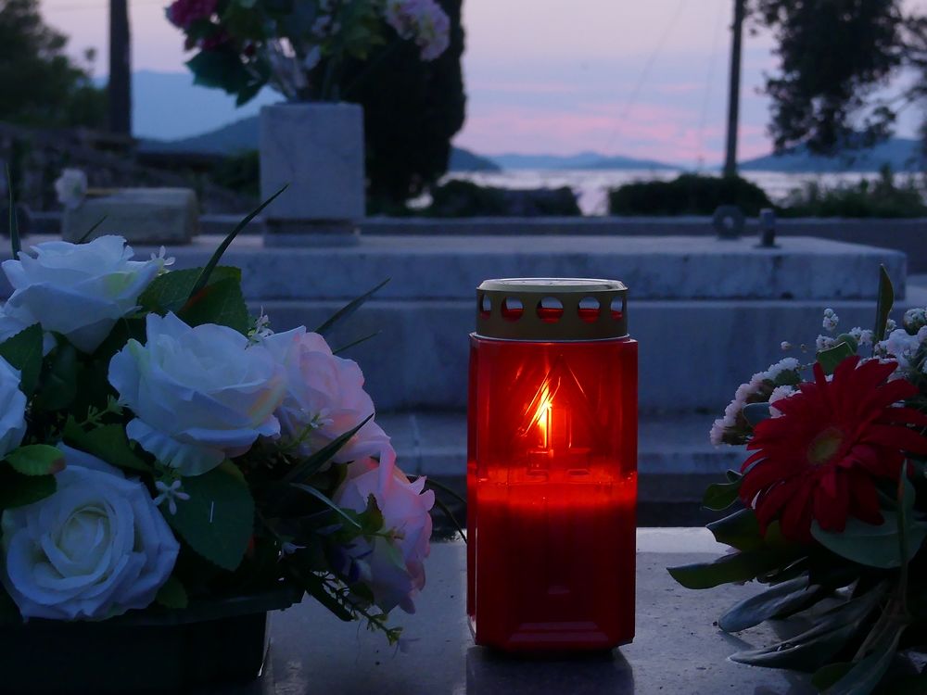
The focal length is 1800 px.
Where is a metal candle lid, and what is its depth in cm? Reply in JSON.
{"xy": [552, 309], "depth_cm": 86.4}
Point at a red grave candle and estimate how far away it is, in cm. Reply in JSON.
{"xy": [551, 467], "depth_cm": 87.9}
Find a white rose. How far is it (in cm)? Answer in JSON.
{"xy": [196, 393], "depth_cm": 76.8}
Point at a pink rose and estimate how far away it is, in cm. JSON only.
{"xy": [399, 523], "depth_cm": 84.7}
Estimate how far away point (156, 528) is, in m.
0.780
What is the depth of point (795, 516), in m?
0.824
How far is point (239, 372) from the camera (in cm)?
78.4
